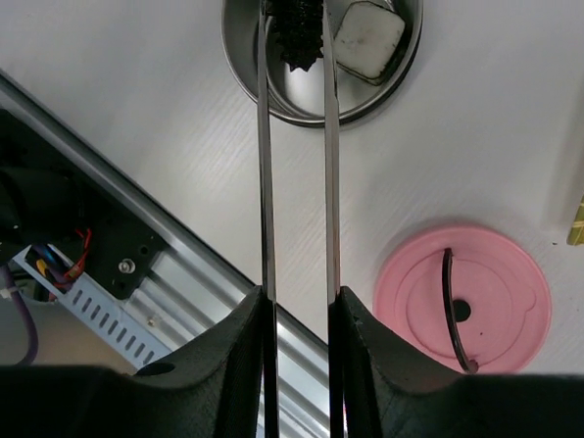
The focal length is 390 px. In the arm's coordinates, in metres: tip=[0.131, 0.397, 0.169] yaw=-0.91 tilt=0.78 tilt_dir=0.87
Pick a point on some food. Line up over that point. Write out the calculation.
Food: at (371, 29)
Spot straight below the gripper: (345, 242)
Offset right in the image: about 0.018 m
Offset up in the image: about 0.143 m
Image right, in the arm's axes = (cos(yaw), sin(yaw)) = (cos(-0.91), sin(-0.91)) = (0.614, -0.790)
Image up, in the arm's axes = (-sin(yaw), cos(yaw)) = (0.790, 0.614)
Move = offset right * image right + offset up * image up = 0.018 * (0.614, -0.790) + 0.143 * (0.790, 0.614) = (0.124, 0.074) m
Goal = tip + move = (0.131, 0.397) + (0.124, 0.074) = (0.255, 0.471) m
Distance to move = sqrt(0.124^2 + 0.074^2) = 0.144 m
Lined up to begin with (within 0.02 m)? 0.144 >= 0.02, so no
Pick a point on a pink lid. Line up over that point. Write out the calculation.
Pink lid: at (498, 278)
Spot straight below the gripper: (345, 242)
Offset right in the image: about 0.109 m
Offset up in the image: about -0.020 m
Image right, in the arm's axes = (cos(yaw), sin(yaw)) = (cos(-0.91), sin(-0.91)) = (0.614, -0.790)
Image up, in the arm's axes = (-sin(yaw), cos(yaw)) = (0.790, 0.614)
Move = offset right * image right + offset up * image up = 0.109 * (0.614, -0.790) + (-0.020) * (0.790, 0.614) = (0.051, -0.098) m
Goal = tip + move = (0.131, 0.397) + (0.051, -0.098) = (0.182, 0.299) m
Distance to move = sqrt(0.051^2 + (-0.098)^2) = 0.110 m
Lined up to begin with (within 0.02 m)? 0.110 >= 0.02, so no
